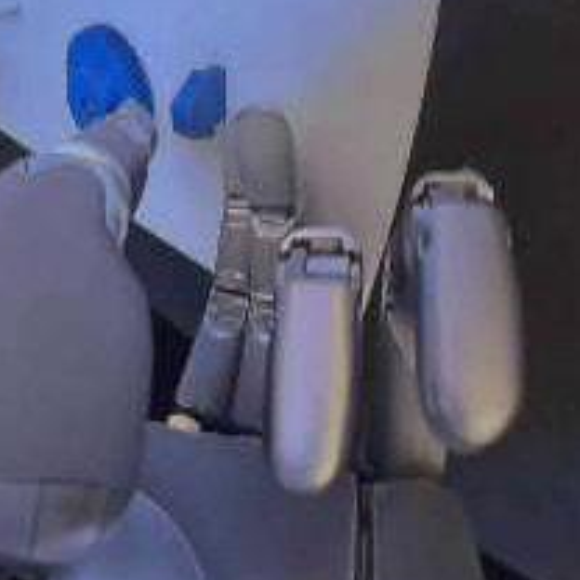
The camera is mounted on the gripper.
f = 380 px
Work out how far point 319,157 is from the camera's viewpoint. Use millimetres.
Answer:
I'd estimate 148 mm.
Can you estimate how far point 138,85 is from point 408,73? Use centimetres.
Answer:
12 cm
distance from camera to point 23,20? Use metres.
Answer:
I'd estimate 0.17 m.
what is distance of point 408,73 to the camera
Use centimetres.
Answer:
Approximately 11 cm.
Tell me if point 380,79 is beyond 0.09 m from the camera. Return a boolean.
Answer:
true
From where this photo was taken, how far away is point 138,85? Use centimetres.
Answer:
I'd estimate 15 cm.
